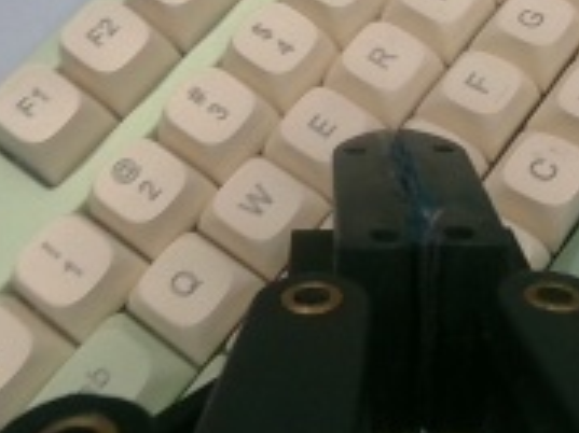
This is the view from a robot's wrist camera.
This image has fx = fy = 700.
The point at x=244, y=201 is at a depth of 12.4 centimeters.
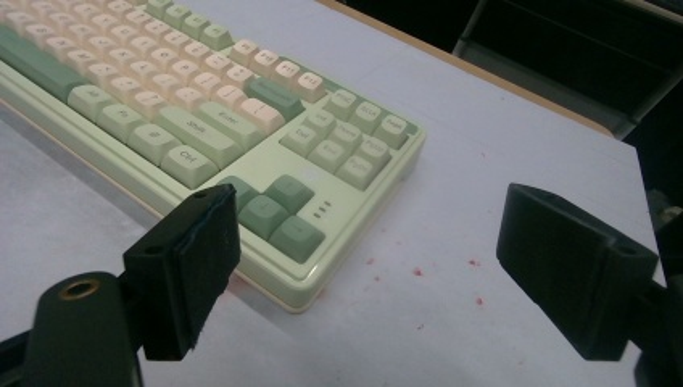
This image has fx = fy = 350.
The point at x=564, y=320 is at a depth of 7.9 centimeters.
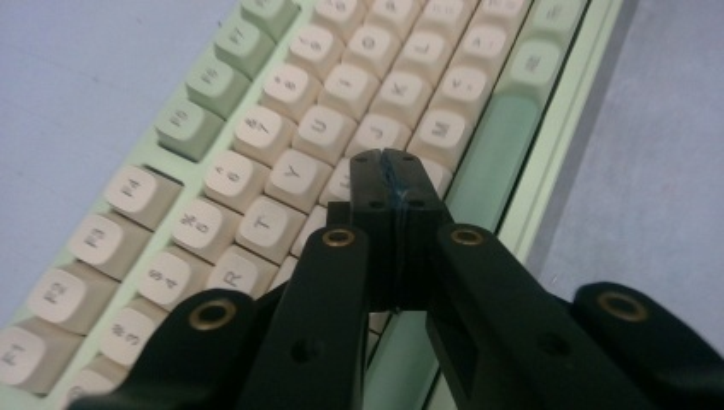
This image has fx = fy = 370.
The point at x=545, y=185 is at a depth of 11.8 centimeters.
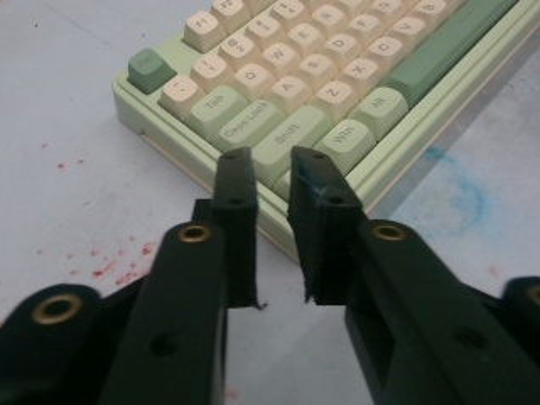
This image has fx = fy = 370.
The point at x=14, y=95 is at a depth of 24.0 centimeters.
